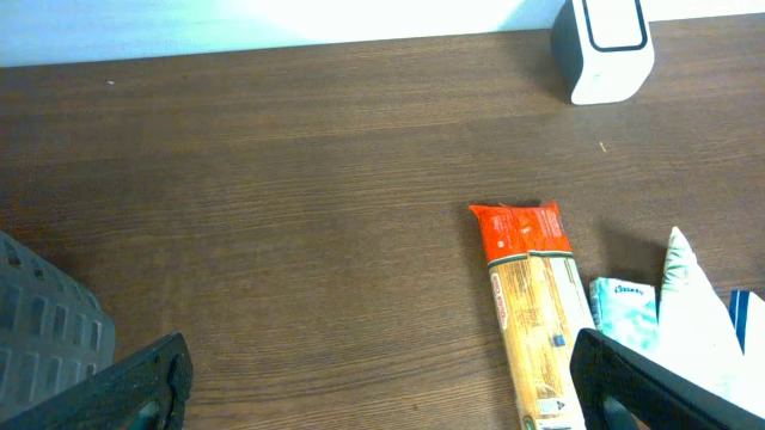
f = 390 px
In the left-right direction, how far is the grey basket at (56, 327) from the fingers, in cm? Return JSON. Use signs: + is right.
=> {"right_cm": -21.0}
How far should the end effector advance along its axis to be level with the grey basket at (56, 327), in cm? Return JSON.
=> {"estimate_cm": 11.9}
